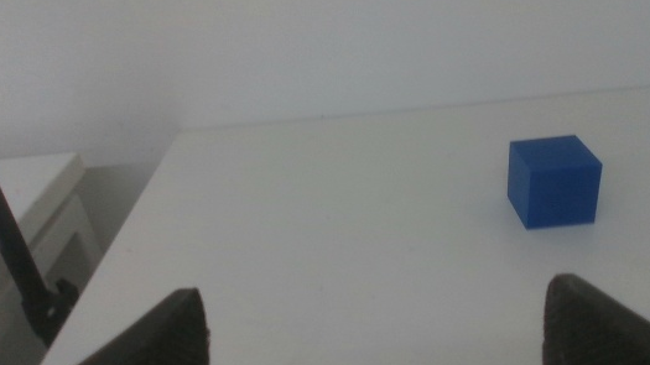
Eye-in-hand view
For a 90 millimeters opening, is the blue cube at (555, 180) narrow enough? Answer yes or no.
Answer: yes
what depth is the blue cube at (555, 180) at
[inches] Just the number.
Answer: 15.0
